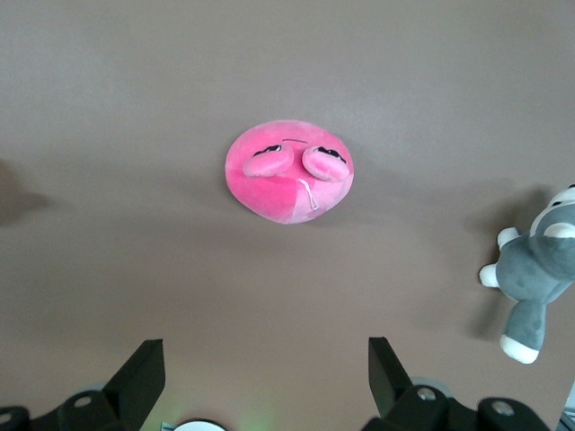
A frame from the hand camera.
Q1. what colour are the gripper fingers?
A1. black

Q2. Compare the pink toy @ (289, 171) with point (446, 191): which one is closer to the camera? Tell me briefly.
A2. The pink toy @ (289, 171), by the look of it.

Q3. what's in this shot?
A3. A round pink plush with a face lies on a plain greyish surface, with a grey-blue and white stuffed animal partly cut off at the right and black gripper fingers at the bottom.

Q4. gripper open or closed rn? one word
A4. Open

